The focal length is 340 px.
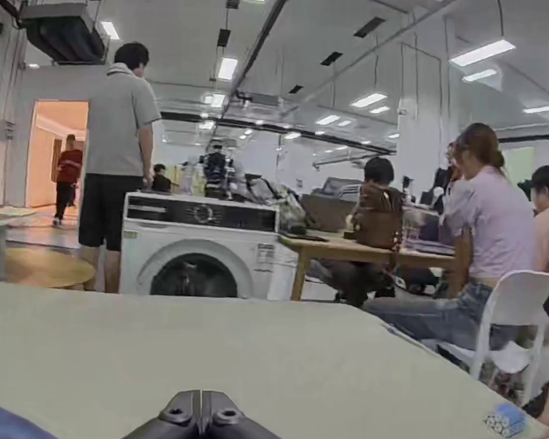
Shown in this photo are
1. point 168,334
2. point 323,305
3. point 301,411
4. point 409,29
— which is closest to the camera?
point 301,411

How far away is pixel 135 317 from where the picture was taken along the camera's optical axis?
2.411 ft

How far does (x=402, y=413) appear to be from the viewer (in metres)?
0.484

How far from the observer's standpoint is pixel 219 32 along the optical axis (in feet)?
22.719

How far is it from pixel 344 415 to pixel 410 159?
6.684 m

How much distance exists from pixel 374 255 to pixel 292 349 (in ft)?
2.558

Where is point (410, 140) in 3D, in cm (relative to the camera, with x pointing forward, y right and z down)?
(647.8, 275.8, -156.7)

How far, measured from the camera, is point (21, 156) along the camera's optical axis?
4.952 metres

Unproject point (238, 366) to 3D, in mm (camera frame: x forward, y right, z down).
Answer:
(581, -59, 267)

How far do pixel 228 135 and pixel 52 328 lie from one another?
759.2cm

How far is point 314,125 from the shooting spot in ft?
28.129

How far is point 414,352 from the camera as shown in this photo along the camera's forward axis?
763 mm

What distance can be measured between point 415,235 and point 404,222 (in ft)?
0.333

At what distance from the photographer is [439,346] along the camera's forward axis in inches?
44.58

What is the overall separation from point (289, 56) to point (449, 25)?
13.145ft

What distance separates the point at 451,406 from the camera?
0.511m

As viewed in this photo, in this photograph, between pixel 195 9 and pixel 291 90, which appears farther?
pixel 291 90

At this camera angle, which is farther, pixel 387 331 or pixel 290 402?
pixel 387 331

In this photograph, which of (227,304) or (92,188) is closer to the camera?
(227,304)

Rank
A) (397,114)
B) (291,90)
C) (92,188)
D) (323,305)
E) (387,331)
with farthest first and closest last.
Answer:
(291,90)
(397,114)
(92,188)
(323,305)
(387,331)

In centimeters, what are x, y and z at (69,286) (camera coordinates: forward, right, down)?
(130.8, -91.2, 29.5)

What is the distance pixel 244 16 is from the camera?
676.1 cm

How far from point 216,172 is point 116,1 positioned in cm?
547.1
